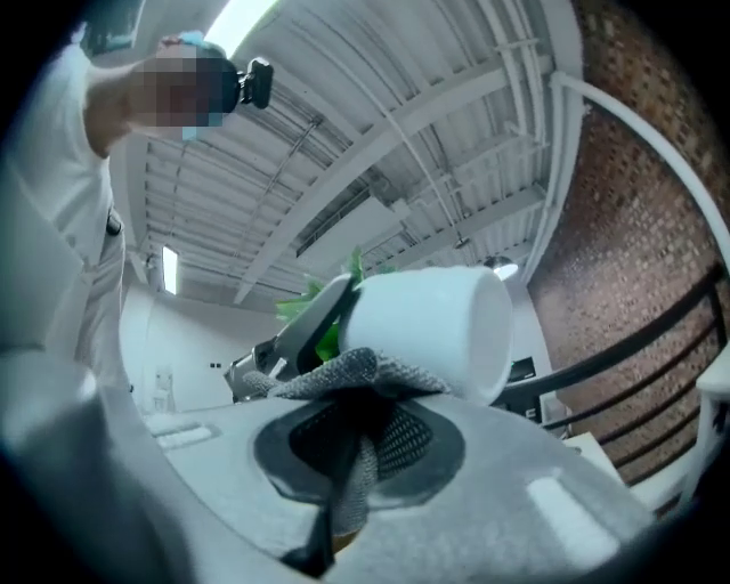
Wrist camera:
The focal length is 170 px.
Please report the distance between the lens and the point at (397, 242). Measure in cm. Leave out the unit.
Answer: 285
Distance of the point at (468, 261) from the lens? Measure in cm. Leave out the unit.
Answer: 387
What's the camera's distance to the point at (452, 164)? Measure in cm. Leave out the unit.
Answer: 147
